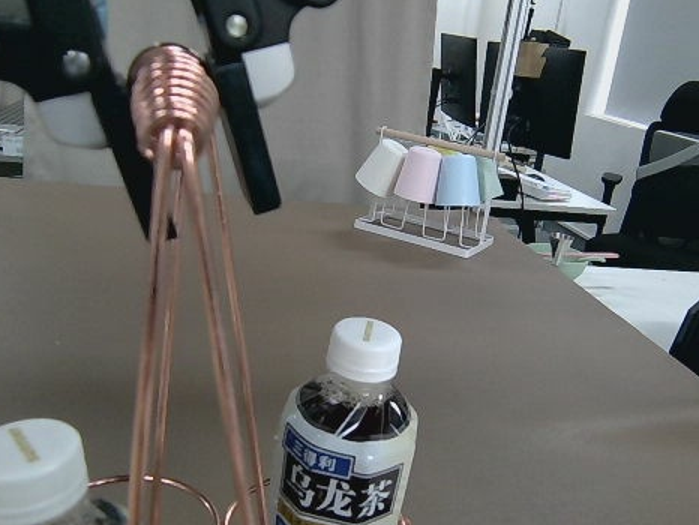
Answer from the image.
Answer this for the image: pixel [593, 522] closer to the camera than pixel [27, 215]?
yes
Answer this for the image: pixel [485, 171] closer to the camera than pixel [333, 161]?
yes
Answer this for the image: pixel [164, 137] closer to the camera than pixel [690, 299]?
yes
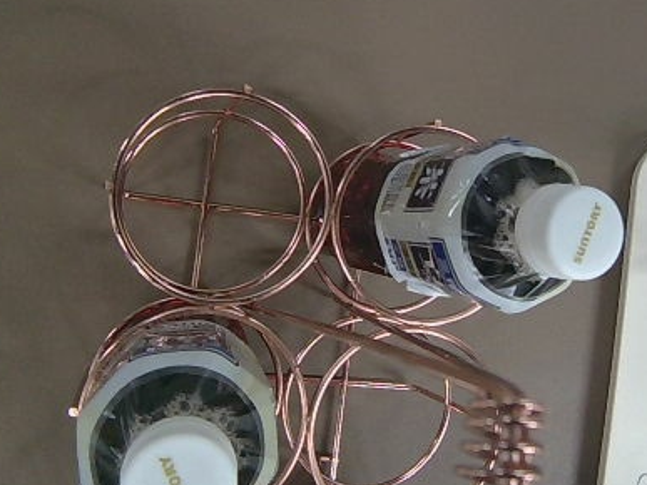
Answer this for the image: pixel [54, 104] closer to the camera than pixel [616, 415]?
yes
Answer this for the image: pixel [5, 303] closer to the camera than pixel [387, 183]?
no
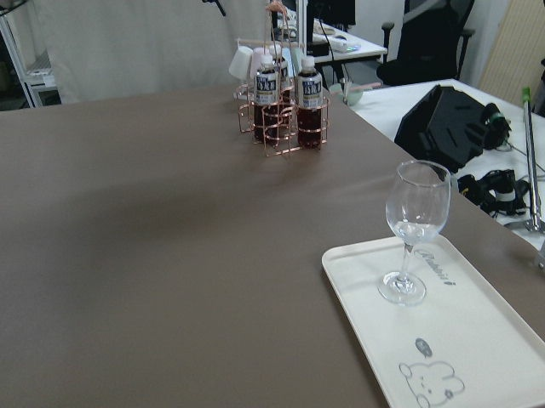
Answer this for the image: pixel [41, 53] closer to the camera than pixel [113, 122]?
no
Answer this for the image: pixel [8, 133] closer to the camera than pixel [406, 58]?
yes
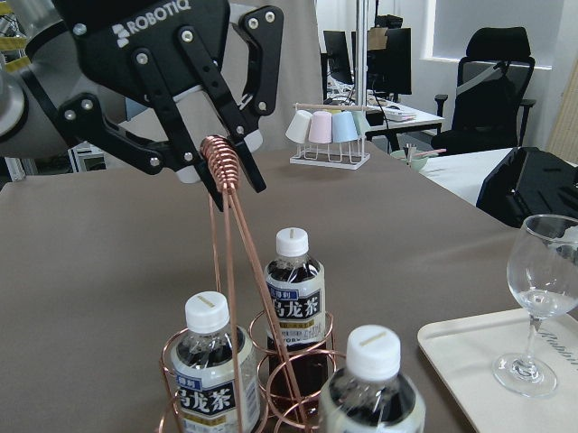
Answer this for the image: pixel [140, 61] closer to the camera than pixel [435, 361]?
yes
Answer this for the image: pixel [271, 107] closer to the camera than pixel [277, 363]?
yes
